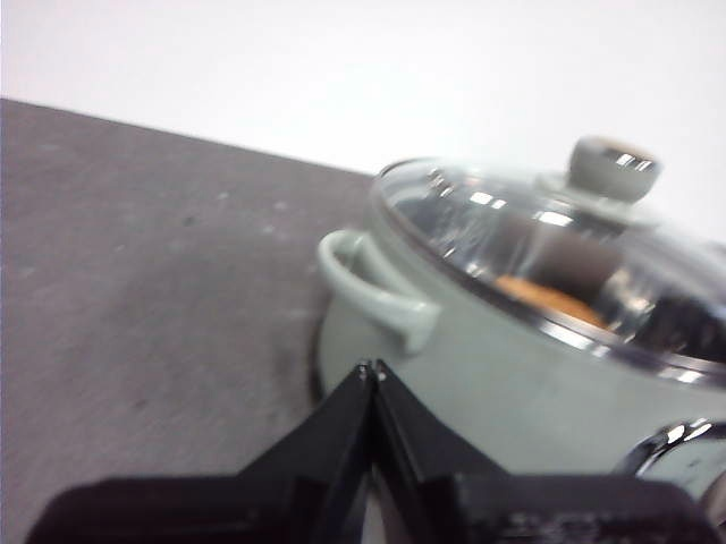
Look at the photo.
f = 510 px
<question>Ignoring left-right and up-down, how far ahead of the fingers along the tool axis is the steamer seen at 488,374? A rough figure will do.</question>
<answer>Estimated 8 cm.</answer>
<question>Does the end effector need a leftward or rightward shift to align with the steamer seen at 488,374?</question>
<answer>The answer is right.</answer>
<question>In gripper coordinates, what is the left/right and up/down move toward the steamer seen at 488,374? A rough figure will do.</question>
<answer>Go 5 cm right and 5 cm down.</answer>
